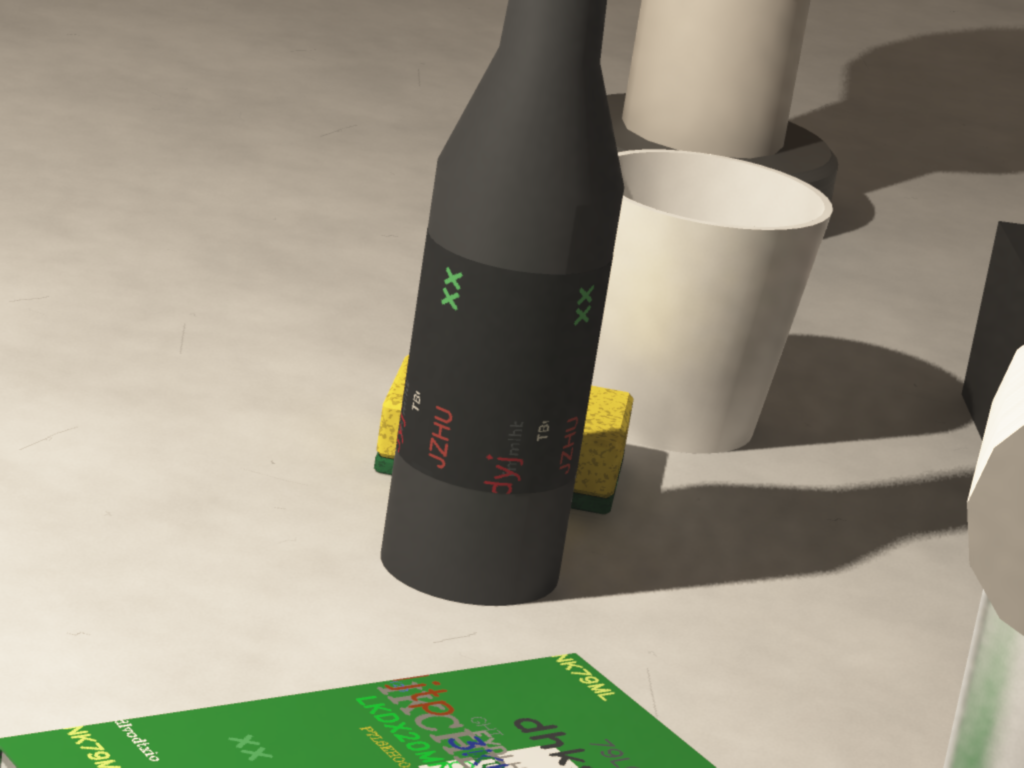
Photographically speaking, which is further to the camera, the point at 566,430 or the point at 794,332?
the point at 794,332

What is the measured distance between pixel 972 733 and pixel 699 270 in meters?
0.37

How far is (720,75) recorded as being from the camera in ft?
4.54

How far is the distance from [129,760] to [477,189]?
21.7 centimetres

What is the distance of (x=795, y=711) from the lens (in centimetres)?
95.6

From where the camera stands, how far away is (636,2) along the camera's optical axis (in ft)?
5.92

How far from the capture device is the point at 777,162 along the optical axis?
140.3 cm

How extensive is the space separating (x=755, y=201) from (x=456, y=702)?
1.116ft

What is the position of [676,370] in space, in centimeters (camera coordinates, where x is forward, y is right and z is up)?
(112.9, 6.1, 0.5)

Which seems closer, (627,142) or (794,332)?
(794,332)

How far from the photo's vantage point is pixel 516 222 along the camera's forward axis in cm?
94.8

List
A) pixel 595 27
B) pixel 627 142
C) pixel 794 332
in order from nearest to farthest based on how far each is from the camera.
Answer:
pixel 595 27 → pixel 794 332 → pixel 627 142

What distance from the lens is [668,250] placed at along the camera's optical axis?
1108mm

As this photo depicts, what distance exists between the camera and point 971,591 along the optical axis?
3.490 ft

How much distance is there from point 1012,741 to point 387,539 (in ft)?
1.00

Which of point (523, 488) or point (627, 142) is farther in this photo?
point (627, 142)

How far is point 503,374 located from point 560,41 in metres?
0.11

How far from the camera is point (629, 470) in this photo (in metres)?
1.12

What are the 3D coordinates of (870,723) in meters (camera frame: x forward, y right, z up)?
(0.956, 0.112, -0.106)

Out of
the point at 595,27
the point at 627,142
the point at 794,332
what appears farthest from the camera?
the point at 627,142

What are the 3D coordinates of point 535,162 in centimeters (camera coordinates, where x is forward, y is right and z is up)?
(94.5, 0.7, 6.8)

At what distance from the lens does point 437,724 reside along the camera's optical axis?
34.97 inches

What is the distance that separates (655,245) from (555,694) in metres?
0.24
